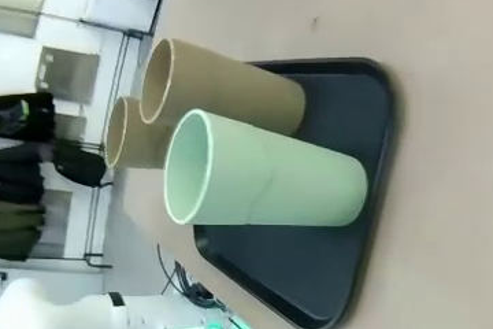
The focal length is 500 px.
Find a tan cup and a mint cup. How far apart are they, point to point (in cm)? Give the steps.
Tan cup: at (225, 91), depth ≈ 46.0 cm
Mint cup: at (266, 188), depth ≈ 36.7 cm
Offset in the image plane ≈ 10.9 cm
Depth offset = 46.0 - 36.7 = 9.3 cm
Distance = √(offset in the image plane² + depth offset²) = √(10.9² + 9.3²) = 14.3 cm
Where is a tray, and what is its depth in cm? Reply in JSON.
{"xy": [362, 159], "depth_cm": 44.1}
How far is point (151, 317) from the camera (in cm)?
91.4
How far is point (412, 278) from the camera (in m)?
0.384
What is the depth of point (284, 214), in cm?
39.6
